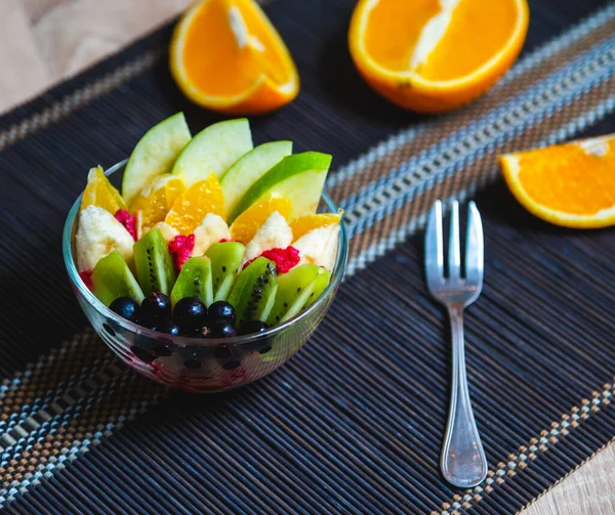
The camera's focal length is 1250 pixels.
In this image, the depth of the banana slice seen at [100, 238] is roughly 0.467 m.
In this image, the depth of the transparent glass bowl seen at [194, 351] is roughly 0.445 m.
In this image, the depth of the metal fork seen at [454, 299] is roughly 0.523 m.
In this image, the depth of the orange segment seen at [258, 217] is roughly 0.482 m.
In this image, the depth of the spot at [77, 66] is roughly 0.620 m.
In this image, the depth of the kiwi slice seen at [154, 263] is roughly 0.455 m.
